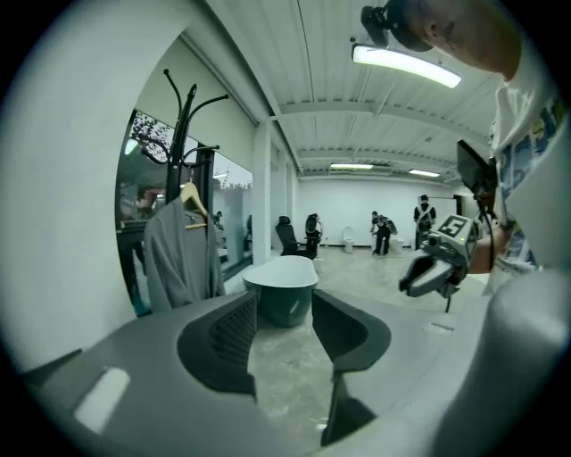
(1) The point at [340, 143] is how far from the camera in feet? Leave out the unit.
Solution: 8.7
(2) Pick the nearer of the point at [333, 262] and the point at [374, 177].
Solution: point at [333, 262]
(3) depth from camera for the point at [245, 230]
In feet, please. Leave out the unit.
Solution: 6.3
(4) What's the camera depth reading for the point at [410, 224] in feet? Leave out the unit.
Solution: 11.6
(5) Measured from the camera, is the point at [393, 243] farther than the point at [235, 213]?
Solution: yes
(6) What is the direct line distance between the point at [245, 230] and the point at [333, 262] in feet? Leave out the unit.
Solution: 7.3
